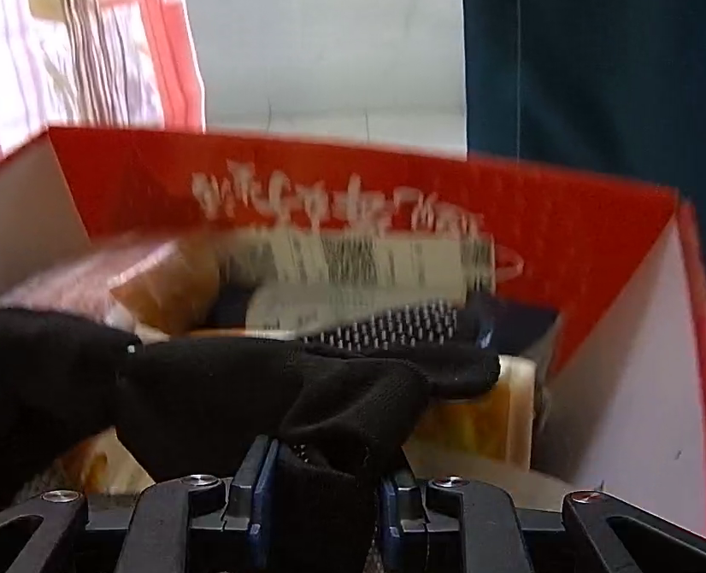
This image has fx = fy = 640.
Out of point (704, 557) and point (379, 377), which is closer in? point (704, 557)
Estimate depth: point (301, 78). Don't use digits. seventy-six inches
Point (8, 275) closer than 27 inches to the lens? yes
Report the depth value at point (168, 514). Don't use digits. three inches
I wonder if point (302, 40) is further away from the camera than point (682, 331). yes
